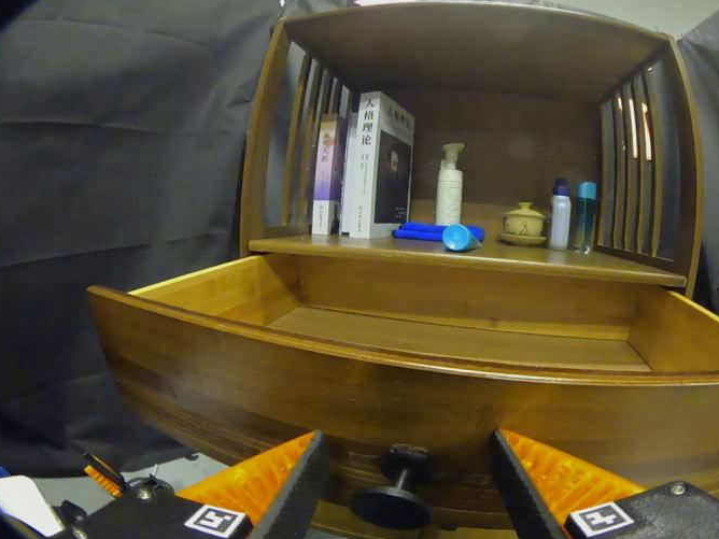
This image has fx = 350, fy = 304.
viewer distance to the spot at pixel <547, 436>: 4.7 in
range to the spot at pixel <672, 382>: 3.8 in
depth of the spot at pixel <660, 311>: 11.2 in
